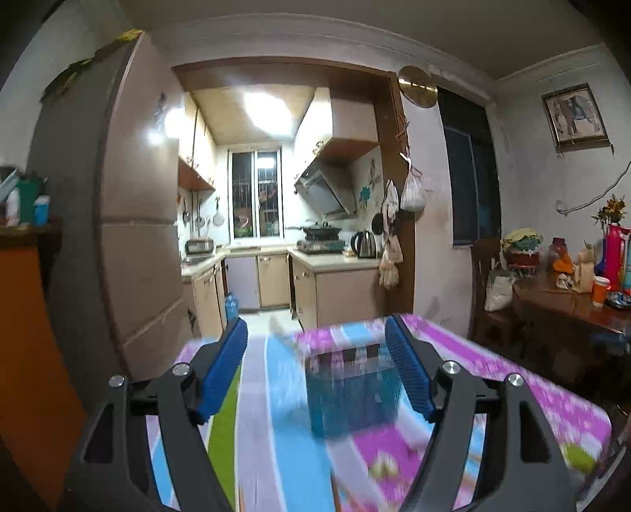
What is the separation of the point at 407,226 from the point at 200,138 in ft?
6.925

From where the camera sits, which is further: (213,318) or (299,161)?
(299,161)

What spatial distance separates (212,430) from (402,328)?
1.255 ft

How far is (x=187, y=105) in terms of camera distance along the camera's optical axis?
1.479 meters

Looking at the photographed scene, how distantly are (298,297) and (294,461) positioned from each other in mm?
2124

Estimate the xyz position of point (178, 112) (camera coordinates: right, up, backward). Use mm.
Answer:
(-646, 696, -838)

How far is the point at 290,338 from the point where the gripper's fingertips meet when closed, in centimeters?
58.5

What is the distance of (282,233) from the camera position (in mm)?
3437

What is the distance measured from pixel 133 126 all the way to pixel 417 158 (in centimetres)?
148.4

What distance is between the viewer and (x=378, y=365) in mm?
283

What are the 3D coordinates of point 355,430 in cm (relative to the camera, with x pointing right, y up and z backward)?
(5.9, -25.4, -29.5)

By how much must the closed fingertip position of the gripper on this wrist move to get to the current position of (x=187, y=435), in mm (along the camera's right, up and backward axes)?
(-36, -14, 83)

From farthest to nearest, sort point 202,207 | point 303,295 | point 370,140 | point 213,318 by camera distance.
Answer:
point 202,207, point 303,295, point 213,318, point 370,140

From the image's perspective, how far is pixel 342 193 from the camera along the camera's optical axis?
2159 millimetres

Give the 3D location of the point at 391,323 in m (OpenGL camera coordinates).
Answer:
(0.035, -0.029, -0.107)

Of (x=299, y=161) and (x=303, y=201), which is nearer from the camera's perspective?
(x=299, y=161)

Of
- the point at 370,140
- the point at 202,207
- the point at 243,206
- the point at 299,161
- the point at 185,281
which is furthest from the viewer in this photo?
the point at 243,206

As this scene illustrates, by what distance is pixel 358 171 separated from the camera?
2044mm

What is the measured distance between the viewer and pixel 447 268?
58.43 inches

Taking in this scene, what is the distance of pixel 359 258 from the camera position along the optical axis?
1757mm

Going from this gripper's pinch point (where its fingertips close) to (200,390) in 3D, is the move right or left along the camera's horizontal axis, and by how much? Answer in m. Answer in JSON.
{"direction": "left", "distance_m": 0.040}

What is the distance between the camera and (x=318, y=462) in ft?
0.810

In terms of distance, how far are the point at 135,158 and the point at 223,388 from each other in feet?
2.723

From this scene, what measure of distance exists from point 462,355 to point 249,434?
19.46 inches

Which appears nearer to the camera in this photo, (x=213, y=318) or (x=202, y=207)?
(x=213, y=318)

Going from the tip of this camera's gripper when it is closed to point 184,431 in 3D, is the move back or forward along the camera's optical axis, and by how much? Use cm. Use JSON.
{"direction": "back", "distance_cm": 8.3}

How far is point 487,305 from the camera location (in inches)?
57.23
